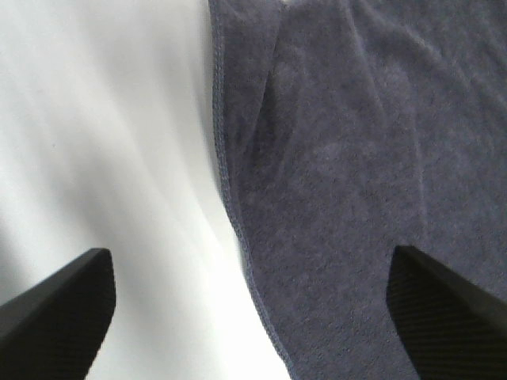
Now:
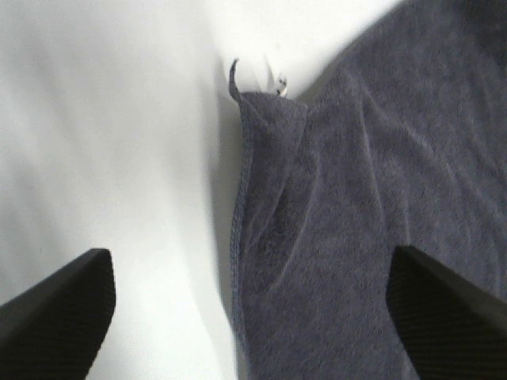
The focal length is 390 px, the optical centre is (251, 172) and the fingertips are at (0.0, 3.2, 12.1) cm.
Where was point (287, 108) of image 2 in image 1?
[260, 1]
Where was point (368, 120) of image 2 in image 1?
[360, 22]
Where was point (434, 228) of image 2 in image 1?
[448, 137]
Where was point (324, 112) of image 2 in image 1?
[303, 7]
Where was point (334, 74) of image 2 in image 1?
out of view
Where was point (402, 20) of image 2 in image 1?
out of view
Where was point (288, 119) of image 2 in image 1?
[262, 10]
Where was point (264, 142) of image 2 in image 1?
[235, 31]
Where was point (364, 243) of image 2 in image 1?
[366, 150]
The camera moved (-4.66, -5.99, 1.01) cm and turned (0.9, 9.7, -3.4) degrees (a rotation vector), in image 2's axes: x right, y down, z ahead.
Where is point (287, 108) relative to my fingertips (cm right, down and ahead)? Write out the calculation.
Same point in image 1: (260, 1)
Lens distortion: small
With the camera's turn undone = (260, 1) rotated by (-0.9, -9.7, 3.4) degrees = (204, 6)
Parallax in y = 6 - 108 = -102 px
Pixels from centre = 6 - 172 = -166 px
Depth = (focal length · move down - pixels from centre · move ahead) / parallax = (390 · (-5.99) - (-166) · 1.01) / (-102) = (-2336.1 - (-167.66)) / (-102) = -2168.44 / (-102) = 21.3 cm
Right of the camera = (x - centre x) · depth / focal length = (287 - 251) · 21.3 / 390 = 2.0 cm
Down from the camera = (y - centre y) · depth / focal length = (108 - 172) · 21.3 / 390 = -3.5 cm
Offset = (right, down, depth) - fingertips = (2.0, -3.5, 21.3) - (0.0, 3.2, 12.1) = (2.0, -6.7, 9.2) cm
Between the fingers? no
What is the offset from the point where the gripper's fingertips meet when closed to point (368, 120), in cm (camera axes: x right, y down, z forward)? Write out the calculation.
Same point in image 1: (360, 22)
Lens distortion: small
With the camera's turn undone = (360, 22) rotated by (-0.9, -9.7, 3.4) degrees = (299, 38)
Parallax in y = 38 - 120 = -82 px
Pixels from centre = 38 - 172 = -134 px
Depth = (focal length · move down - pixels from centre · move ahead) / parallax = (390 · (-5.99) - (-134) · 1.01) / (-82) = (-2336.1 - (-135.34)) / (-82) = -2200.76 / (-82) = 26.8 cm
Right of the camera = (x - centre x) · depth / focal length = (368 - 251) · 26.8 / 390 = 8.0 cm
Down from the camera = (y - centre y) · depth / focal length = (120 - 172) · 26.8 / 390 = -3.6 cm
Offset = (right, down, depth) - fingertips = (8.0, -3.6, 26.8) - (0.0, 3.2, 12.1) = (8.0, -6.8, 14.7) cm
Between the fingers? no
